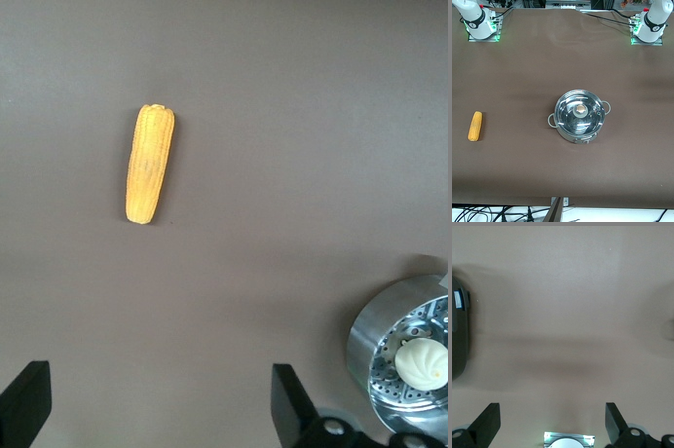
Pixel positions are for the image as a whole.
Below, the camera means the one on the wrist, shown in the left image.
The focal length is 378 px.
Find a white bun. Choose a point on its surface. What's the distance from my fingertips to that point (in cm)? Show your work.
Where the fingertips would meet: pixel (164, 372), depth ≈ 16.4 cm
White bun: pixel (424, 363), depth ≈ 54.2 cm
Ahead = object depth − fingertip depth = 54.2 − 16.4 = 37.8 cm
Right of the fingertips ≈ 35.3 cm
Down from the fingertips ≈ 12.7 cm
Distance = √(ahead² + right² + down²) = √(37.8² + 35.3² + 12.7²) = 53.3 cm
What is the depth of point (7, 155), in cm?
52.1
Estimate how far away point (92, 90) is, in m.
0.50
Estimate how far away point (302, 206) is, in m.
0.54
